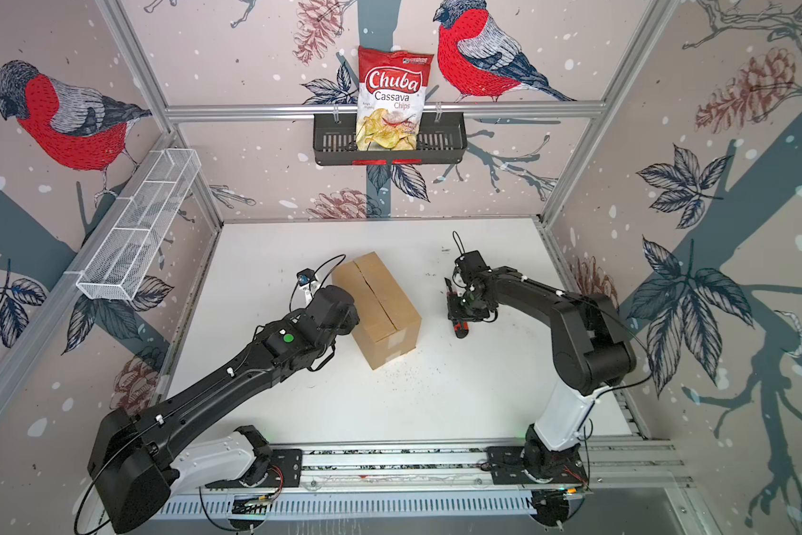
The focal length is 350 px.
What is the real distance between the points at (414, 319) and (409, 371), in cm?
16.8
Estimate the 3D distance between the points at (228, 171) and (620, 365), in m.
1.110
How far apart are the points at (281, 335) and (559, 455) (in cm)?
55.5
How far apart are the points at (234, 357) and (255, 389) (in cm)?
5.5
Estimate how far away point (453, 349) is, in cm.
92.8
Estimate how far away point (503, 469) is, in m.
0.740
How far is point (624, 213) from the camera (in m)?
0.899
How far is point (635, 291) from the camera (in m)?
0.869
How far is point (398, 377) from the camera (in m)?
0.877
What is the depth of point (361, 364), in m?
0.900
